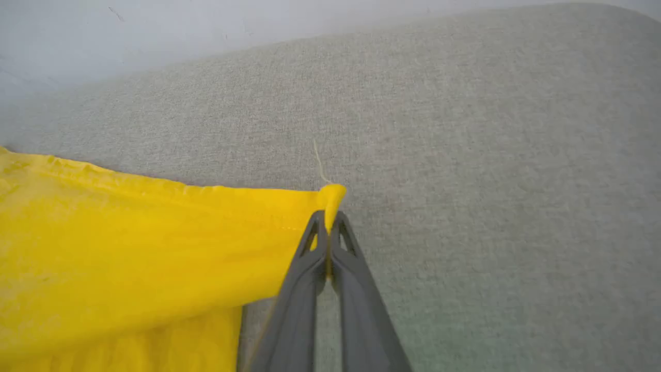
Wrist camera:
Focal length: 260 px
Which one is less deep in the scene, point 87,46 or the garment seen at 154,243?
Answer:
garment seen at 154,243
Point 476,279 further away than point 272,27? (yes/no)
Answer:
No.
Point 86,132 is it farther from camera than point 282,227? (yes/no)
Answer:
Yes.
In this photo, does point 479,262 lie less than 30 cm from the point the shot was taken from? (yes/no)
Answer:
Yes.
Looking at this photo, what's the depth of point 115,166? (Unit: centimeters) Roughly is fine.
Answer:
19
